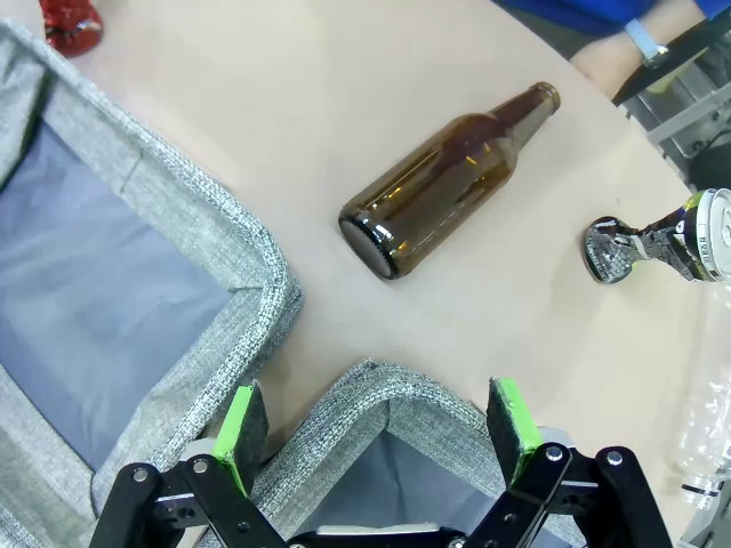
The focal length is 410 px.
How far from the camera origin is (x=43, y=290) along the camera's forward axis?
226mm

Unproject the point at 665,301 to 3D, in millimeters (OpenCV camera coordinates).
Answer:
(269, 16, 305)

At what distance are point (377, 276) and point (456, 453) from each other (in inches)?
4.92

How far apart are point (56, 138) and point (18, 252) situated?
8.9cm

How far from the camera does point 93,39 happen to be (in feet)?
0.805

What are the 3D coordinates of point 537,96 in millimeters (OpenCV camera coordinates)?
(126, -138, 265)

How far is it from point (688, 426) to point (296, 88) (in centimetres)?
45.7

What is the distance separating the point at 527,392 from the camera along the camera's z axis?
27.4 cm

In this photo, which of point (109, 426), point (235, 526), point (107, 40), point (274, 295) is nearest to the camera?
point (235, 526)

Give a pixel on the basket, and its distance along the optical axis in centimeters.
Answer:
(363, 381), 17.8 centimeters

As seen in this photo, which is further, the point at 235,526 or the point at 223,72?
the point at 223,72

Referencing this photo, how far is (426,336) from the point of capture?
0.268m

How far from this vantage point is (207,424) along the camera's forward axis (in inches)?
5.76

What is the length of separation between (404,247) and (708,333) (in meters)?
0.341

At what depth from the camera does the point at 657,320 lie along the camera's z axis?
0.301 meters

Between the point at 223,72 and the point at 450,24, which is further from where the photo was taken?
the point at 450,24

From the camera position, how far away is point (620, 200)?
0.310m

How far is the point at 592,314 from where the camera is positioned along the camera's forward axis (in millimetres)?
290

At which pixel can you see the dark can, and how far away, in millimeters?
(674, 247), 209 millimeters
